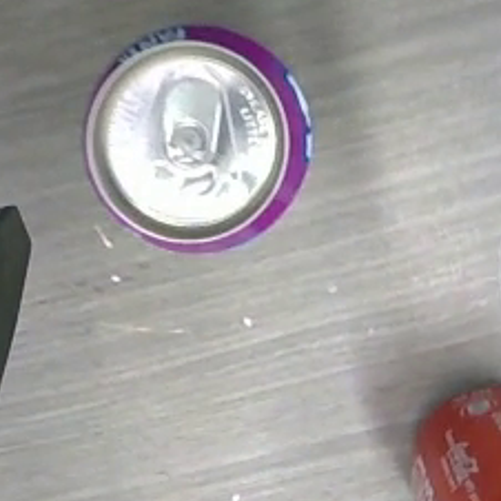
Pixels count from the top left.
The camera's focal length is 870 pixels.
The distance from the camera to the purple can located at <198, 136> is 23.2 centimetres.
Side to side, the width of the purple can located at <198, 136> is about 6.1 centimetres.
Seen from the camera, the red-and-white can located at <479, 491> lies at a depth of 26.3 centimetres.
